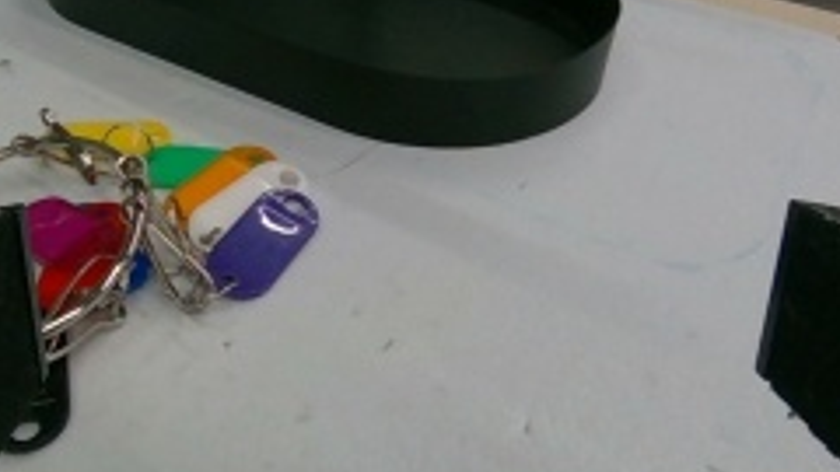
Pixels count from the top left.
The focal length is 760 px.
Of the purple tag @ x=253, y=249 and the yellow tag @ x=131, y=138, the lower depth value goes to the purple tag.
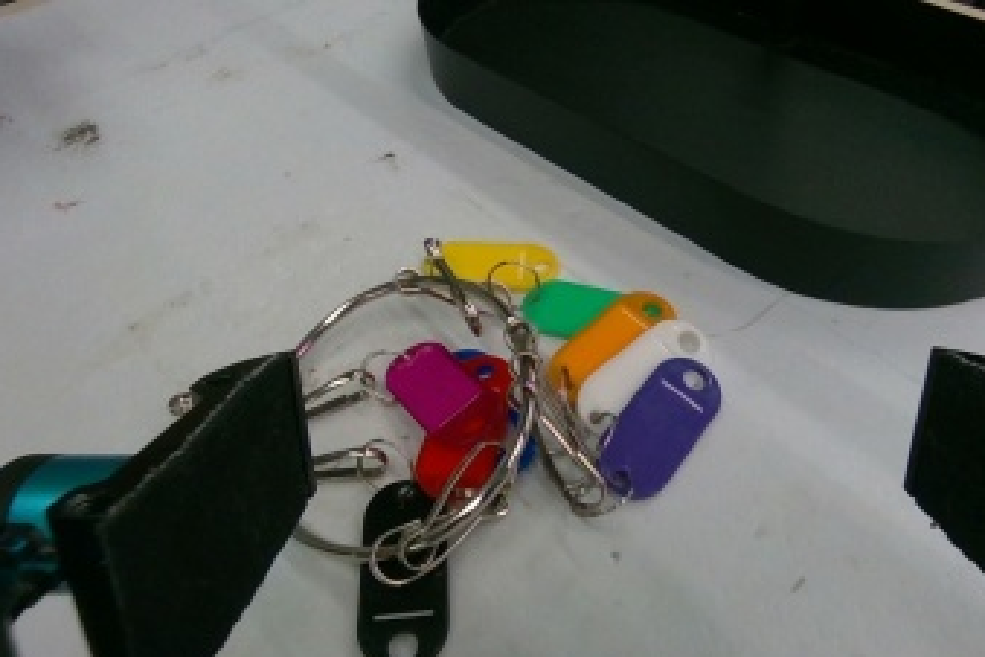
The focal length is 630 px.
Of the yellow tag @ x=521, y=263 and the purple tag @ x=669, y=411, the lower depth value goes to the purple tag.
